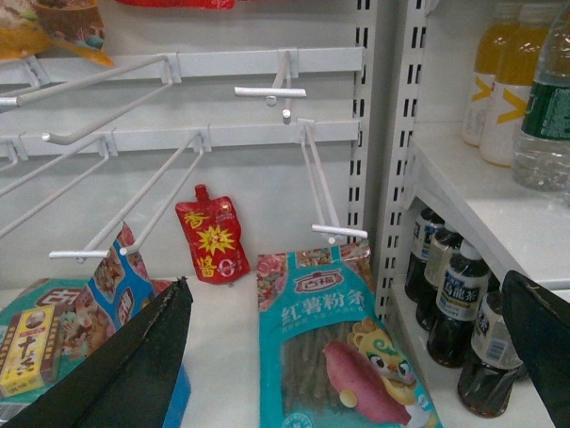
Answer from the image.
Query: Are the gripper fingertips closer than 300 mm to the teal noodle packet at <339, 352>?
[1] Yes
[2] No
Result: [2] No
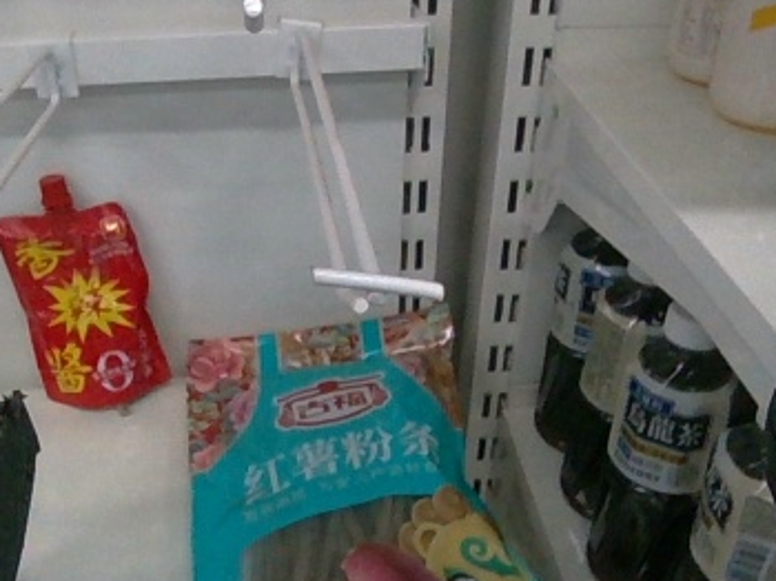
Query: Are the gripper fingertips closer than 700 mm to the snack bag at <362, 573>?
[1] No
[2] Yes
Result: [2] Yes
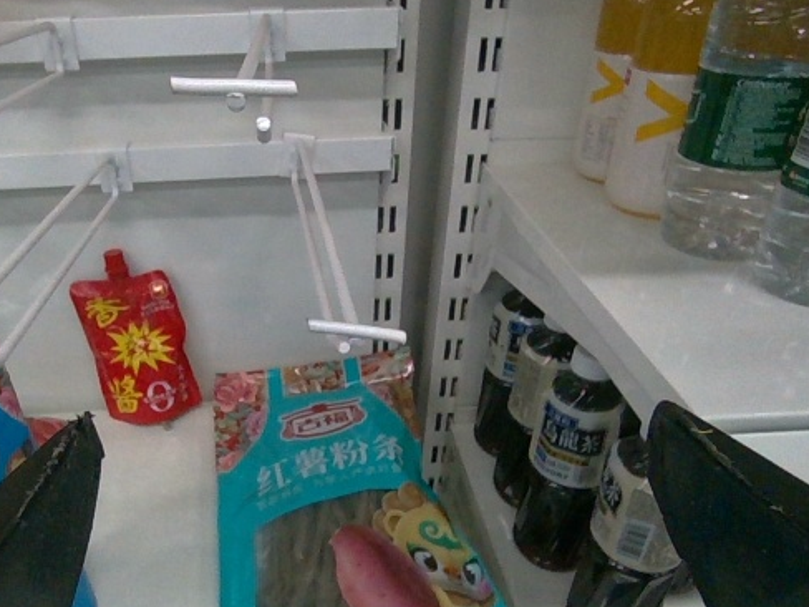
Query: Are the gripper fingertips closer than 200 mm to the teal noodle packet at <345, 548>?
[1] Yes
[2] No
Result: [2] No
